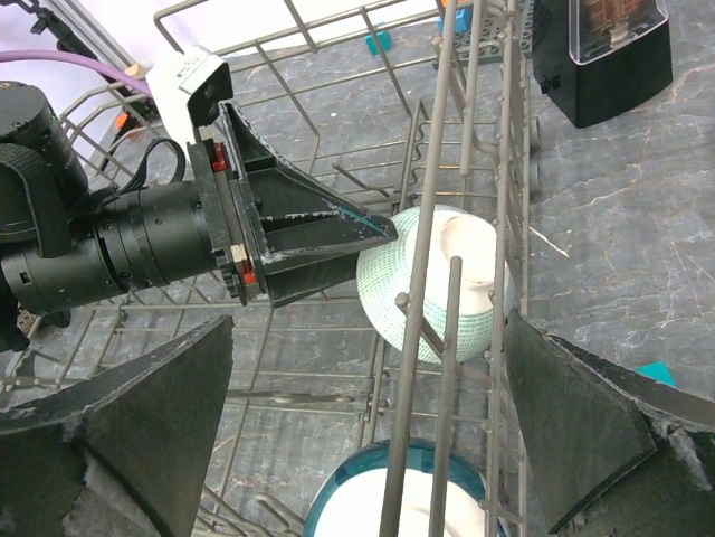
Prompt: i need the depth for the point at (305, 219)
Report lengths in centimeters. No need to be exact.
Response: 27 cm

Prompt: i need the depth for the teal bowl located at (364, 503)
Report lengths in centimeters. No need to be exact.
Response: 23 cm

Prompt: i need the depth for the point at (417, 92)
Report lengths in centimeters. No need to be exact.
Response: 56 cm

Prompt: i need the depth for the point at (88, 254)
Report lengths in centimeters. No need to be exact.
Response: 25 cm

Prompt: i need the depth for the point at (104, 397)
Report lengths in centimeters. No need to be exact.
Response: 8 cm

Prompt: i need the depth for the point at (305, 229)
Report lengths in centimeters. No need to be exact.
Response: 27 cm

